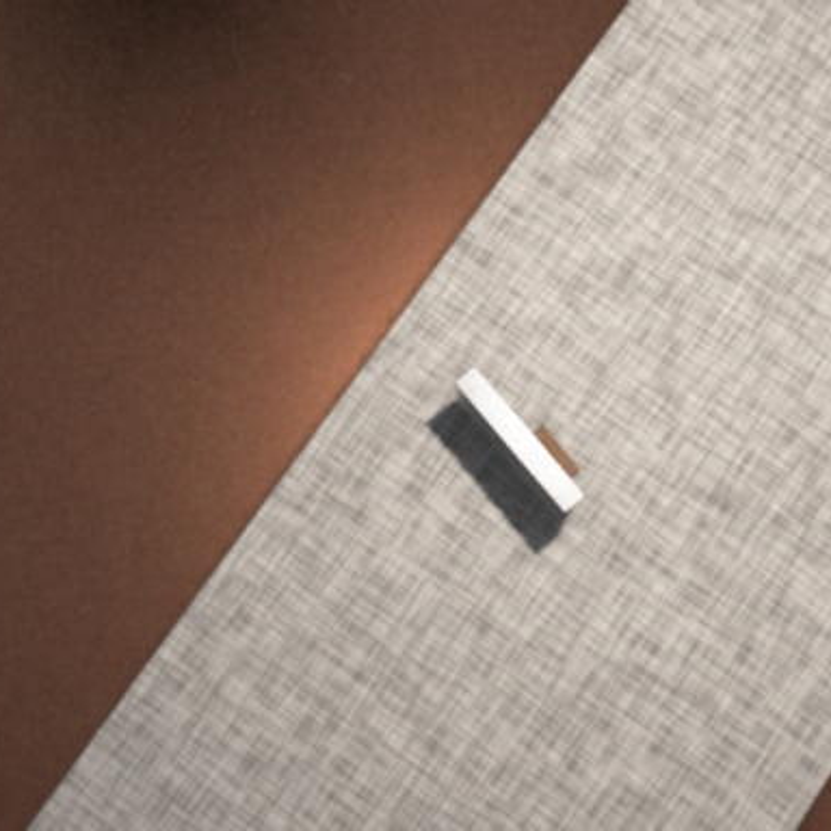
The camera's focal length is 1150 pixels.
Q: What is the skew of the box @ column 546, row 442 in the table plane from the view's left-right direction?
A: Around 50°
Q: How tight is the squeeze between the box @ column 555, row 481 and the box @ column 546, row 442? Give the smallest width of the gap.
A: Around 0.8 centimetres
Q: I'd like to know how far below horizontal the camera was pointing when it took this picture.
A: Around 81°
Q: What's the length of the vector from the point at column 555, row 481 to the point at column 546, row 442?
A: Around 9.8 centimetres
